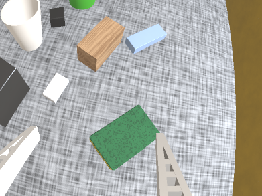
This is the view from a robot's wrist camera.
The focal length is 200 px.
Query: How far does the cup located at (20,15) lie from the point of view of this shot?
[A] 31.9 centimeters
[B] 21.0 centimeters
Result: A
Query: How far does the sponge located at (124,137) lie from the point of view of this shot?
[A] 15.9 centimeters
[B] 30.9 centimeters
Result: B
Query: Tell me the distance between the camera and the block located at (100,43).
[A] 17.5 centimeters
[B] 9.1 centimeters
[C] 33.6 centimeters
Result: C
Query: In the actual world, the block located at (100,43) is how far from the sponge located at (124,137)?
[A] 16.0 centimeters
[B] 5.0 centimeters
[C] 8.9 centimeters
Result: A
